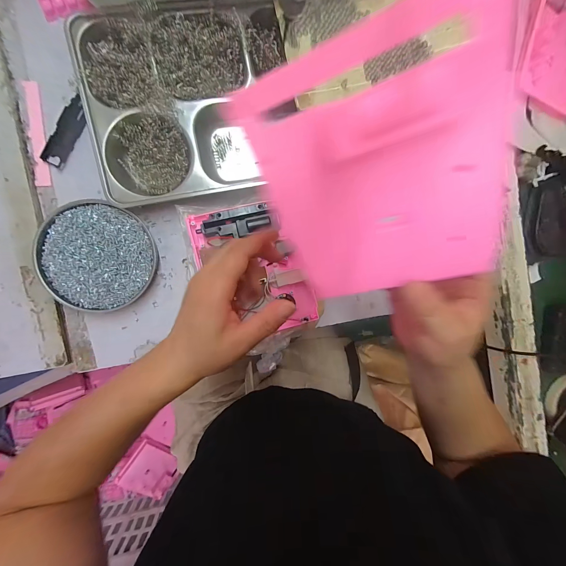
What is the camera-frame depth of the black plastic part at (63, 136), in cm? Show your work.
Edge pixels: (79, 95), (46, 163)
True size parallel to the image plane ≈ 9.5 cm
Apparent size = √((79 - 46)² + (163 - 95)²) = 76 px
Focal length ≈ 270 px
Distance from the camera = focal length · true size / apparent size = 270 · 9.5 / 76 = 33.8 cm
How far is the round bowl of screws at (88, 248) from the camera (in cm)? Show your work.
Edge pixels: (33, 257), (159, 257)
True size parallel to the image plane ≈ 15.7 cm
Apparent size = 159 - 33 = 126 px
Distance from the camera = focal length · true size / apparent size = 270 · 15.7 / 126 = 33.6 cm
